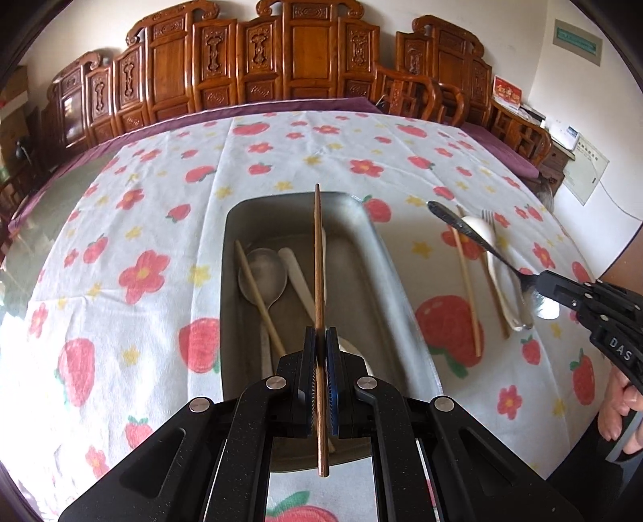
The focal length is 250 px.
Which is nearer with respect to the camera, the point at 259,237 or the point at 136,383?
the point at 136,383

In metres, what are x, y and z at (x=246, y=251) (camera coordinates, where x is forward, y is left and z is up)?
(0.236, 0.073, 0.022)

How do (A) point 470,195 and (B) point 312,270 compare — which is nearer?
(B) point 312,270

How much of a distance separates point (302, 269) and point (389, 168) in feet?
0.831

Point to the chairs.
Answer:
(305, 60)

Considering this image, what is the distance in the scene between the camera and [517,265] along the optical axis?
0.261m

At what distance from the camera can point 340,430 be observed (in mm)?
62

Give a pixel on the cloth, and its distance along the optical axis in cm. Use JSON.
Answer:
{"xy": [140, 209], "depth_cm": 28.2}

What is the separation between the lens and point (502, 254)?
0.884 feet

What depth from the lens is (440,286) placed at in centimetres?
23.2

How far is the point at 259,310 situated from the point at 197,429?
0.141 m

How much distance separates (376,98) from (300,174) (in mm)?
1017

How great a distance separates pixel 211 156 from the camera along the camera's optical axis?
1.213 feet

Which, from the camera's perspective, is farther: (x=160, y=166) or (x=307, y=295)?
(x=160, y=166)

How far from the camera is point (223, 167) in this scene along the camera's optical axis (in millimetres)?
345

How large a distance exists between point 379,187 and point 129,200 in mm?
392

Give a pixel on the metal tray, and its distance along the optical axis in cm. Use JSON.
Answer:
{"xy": [373, 237], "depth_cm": 19.9}

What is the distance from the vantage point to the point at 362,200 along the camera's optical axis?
0.306 meters

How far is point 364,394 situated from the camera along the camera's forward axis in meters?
0.069

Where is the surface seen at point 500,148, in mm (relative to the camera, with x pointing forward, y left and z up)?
(837, -862, 597)
